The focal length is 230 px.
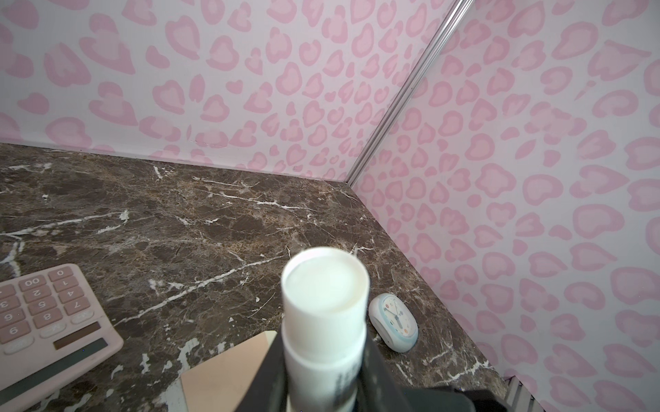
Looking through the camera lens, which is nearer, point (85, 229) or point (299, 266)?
point (299, 266)

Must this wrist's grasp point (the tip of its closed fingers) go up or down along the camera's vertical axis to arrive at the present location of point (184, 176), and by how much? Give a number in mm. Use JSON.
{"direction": "up", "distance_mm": 109}

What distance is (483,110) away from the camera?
0.64 metres

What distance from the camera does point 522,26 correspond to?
1.906 feet

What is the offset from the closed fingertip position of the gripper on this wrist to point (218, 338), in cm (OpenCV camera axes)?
(-14.1, 12.0, 22.4)

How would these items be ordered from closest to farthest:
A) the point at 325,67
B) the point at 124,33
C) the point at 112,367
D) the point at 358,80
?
the point at 112,367 → the point at 124,33 → the point at 325,67 → the point at 358,80

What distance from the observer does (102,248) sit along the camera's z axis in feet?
1.07

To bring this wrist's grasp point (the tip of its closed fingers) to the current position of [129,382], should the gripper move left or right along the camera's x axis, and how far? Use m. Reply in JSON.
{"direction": "left", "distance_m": 0.205}

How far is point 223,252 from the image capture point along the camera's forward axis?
0.42 meters

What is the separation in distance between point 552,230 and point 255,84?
2.518ft

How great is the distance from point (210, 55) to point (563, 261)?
876mm

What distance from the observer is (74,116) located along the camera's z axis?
41.4cm

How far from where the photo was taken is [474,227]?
65.6cm

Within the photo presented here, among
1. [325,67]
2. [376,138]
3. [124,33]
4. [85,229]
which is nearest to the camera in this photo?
[85,229]

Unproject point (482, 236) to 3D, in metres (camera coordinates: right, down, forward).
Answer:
(0.448, 0.080, 0.642)

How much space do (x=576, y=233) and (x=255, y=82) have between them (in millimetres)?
792

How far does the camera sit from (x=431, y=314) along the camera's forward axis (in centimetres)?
58.8

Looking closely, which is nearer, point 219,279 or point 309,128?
point 219,279

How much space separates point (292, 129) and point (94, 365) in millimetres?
587

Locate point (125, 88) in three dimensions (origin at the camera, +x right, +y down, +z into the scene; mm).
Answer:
(-362, -203, 427)

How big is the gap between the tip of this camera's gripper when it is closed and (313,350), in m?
0.04

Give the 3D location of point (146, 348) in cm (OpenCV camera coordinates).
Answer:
(-20.7, 15.9, 27.4)

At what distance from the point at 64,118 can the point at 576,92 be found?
1037mm

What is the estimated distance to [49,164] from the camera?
0.38 metres

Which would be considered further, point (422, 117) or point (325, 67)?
point (422, 117)

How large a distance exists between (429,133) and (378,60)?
26.6cm

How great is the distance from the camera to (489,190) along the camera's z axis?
0.63 metres
